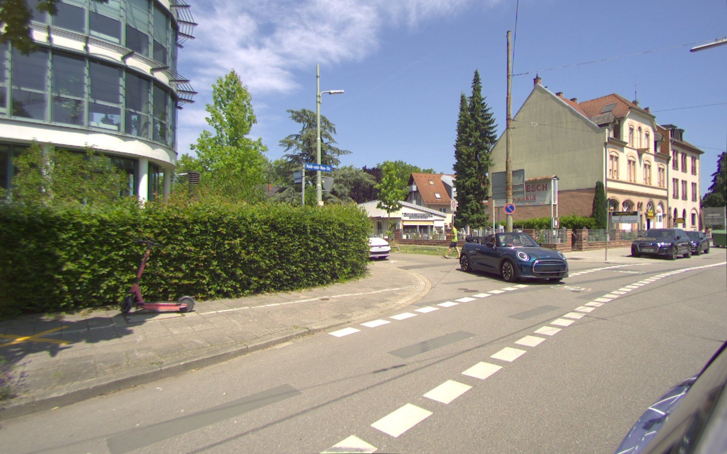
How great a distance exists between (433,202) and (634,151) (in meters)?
31.8

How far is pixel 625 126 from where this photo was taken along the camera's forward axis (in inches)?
1426

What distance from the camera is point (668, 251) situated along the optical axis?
800 inches

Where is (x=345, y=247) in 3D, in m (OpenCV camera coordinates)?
(-0.35, 0.65, 10.09)

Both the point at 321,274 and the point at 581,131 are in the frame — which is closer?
the point at 321,274

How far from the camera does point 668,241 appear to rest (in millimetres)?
20554

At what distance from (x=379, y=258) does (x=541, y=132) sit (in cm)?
2956

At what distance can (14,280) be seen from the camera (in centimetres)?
593

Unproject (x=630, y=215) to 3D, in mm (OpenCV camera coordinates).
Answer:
(23527, -577, 32512)

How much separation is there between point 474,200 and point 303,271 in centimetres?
3723

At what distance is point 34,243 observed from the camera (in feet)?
19.3

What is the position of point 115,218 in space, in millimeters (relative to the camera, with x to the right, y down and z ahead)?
(-4234, -79, 6535)

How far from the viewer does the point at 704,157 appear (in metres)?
49.5

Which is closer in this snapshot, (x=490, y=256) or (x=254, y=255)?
(x=254, y=255)

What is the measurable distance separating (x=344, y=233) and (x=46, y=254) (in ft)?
19.9

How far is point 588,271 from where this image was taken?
13.2 metres

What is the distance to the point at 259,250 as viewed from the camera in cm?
792

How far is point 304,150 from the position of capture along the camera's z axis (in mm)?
75612

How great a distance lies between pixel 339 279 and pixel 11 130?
11.3 m

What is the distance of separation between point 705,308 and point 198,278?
9598 mm

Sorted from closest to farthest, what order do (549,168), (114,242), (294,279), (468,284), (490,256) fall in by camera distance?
(114,242) → (294,279) → (468,284) → (490,256) → (549,168)

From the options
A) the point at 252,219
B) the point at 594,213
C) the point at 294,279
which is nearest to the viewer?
the point at 252,219

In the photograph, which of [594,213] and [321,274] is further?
[594,213]
